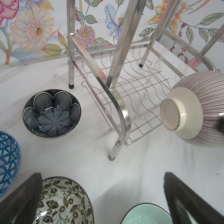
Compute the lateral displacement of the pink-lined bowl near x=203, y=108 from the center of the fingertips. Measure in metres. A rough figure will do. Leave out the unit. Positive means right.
+0.13
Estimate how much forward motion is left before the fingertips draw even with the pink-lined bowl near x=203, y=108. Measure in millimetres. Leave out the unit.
81
